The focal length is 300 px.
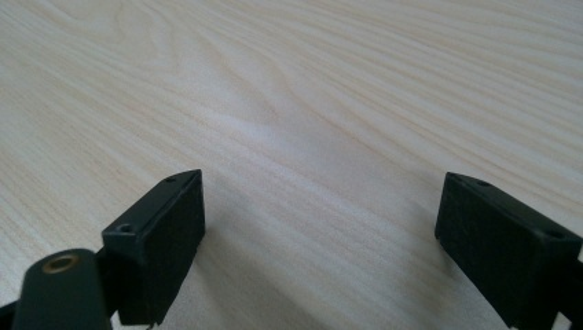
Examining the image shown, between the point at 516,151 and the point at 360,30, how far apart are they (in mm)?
91

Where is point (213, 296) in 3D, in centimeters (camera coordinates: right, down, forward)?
(-2.4, 4.1, 9.3)

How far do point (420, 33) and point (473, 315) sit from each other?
13.0cm

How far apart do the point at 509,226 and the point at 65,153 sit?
0.148 metres

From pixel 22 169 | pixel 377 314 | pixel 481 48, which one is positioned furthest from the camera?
pixel 481 48

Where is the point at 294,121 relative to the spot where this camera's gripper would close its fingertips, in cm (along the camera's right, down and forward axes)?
(-0.7, -2.5, 1.3)

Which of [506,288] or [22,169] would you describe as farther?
[22,169]

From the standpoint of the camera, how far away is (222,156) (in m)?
0.118

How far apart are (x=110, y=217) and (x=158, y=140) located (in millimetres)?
34

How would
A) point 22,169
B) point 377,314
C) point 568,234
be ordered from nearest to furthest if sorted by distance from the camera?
point 568,234
point 377,314
point 22,169

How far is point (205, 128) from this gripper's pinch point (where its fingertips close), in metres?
0.051

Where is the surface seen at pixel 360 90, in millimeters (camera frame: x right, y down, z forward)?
(31, -34, 134)

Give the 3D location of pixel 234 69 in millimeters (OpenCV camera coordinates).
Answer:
(-27, -45, 140)

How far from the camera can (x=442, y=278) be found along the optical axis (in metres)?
0.096

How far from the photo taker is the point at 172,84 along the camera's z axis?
0.445 ft

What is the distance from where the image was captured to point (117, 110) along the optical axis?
0.421ft

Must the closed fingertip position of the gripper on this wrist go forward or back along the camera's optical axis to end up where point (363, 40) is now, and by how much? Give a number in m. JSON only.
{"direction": "forward", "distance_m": 0.038}

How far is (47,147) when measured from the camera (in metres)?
0.120

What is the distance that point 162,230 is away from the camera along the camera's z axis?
0.065 m

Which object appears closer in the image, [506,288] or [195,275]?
[506,288]

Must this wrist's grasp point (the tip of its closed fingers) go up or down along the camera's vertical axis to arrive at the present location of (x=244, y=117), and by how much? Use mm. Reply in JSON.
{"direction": "up", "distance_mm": 26}

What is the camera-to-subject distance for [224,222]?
0.105 m

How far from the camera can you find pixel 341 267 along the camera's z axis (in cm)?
9.7

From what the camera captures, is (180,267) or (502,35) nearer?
(180,267)

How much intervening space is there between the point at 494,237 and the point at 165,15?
0.175 meters

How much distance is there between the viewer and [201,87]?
135 mm

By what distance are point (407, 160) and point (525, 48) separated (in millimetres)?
95
